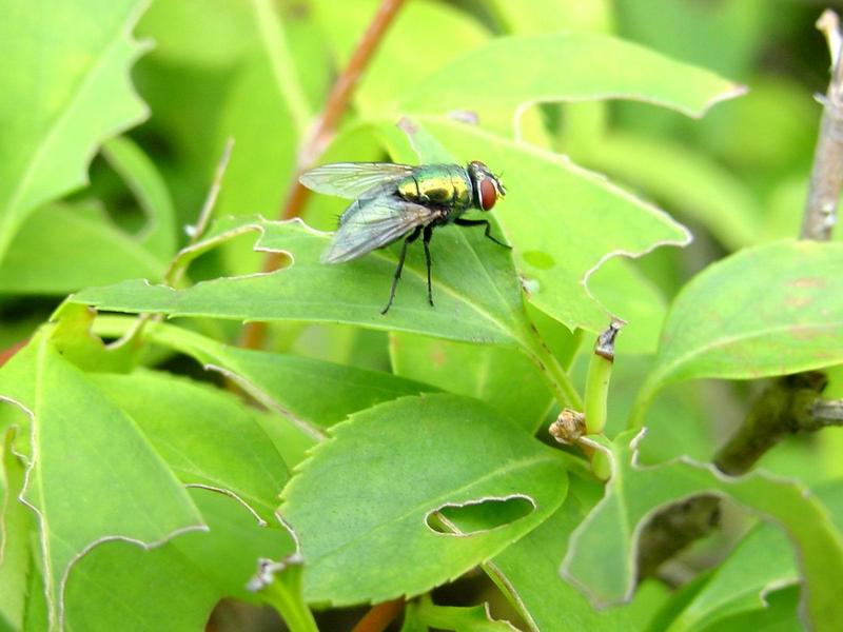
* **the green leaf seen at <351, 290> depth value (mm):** 64
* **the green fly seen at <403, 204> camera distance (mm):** 75
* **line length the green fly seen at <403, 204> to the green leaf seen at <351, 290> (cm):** 1.2
